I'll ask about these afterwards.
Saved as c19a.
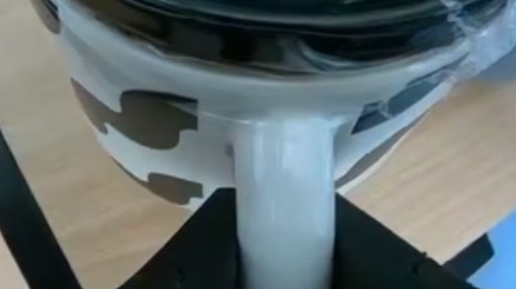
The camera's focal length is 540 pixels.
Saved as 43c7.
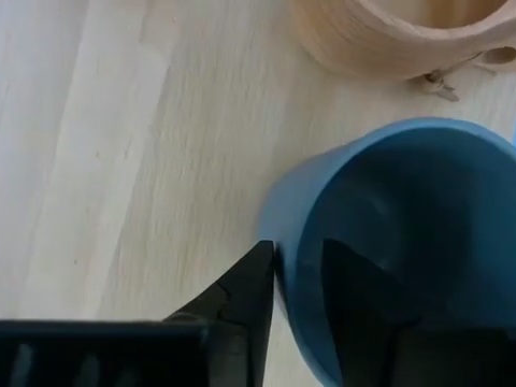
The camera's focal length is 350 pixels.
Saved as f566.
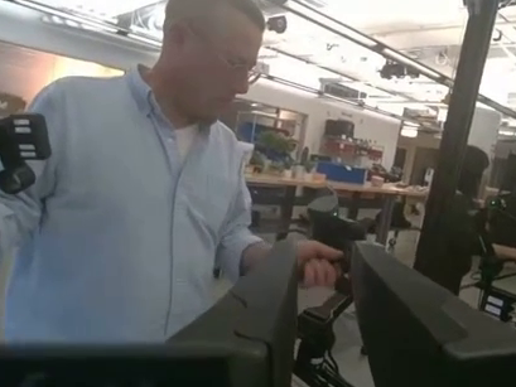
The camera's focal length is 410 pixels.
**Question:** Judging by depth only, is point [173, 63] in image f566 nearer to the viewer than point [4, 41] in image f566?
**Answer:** yes

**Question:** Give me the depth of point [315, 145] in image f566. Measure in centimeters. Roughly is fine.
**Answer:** 442

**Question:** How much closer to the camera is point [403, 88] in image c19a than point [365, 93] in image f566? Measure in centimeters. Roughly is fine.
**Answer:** 443

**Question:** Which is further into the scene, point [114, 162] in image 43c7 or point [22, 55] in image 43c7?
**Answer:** point [22, 55] in image 43c7

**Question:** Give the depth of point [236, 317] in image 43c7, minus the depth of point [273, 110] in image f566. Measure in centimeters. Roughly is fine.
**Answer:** -420

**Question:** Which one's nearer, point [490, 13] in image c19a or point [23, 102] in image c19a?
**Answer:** point [490, 13] in image c19a

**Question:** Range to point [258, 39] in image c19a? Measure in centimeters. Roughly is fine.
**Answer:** 7

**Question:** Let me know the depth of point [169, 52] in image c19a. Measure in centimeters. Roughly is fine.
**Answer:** 8

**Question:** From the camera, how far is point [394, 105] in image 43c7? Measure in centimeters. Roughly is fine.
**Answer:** 20

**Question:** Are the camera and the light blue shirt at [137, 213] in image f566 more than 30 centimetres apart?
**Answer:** yes

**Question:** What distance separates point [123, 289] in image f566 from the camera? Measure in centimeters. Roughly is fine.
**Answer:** 62

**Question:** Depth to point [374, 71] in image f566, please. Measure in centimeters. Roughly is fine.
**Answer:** 449

